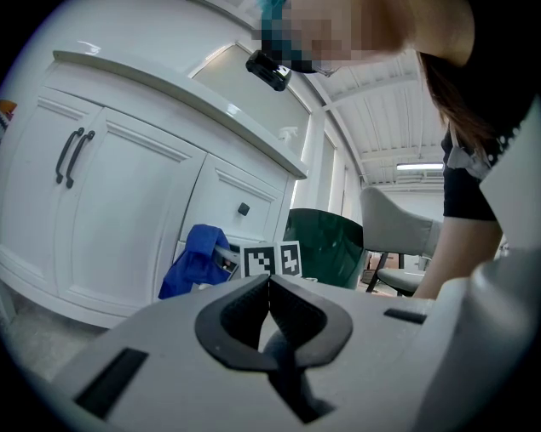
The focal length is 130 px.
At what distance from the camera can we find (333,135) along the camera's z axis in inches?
86.76

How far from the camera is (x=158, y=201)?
0.227 m

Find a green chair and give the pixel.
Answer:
(325, 245)

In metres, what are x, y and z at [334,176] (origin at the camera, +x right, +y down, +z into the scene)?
(1.279, -0.792, 2.363)

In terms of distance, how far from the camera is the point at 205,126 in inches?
10.66

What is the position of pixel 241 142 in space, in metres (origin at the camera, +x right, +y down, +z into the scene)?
(-0.086, -0.221, 0.349)

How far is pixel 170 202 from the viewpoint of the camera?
245mm

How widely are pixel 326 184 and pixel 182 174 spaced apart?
2393 mm

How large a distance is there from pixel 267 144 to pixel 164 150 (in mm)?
287

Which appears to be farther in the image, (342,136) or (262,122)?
(342,136)

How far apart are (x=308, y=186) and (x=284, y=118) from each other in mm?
909

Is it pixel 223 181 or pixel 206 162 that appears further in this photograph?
pixel 223 181

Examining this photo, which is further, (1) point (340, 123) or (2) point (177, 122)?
(1) point (340, 123)

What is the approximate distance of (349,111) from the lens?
1840 mm

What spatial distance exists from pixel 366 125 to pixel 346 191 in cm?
155.2

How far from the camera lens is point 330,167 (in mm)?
2303

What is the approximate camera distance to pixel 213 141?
0.961 ft

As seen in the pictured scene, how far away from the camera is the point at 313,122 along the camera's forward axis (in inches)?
65.71
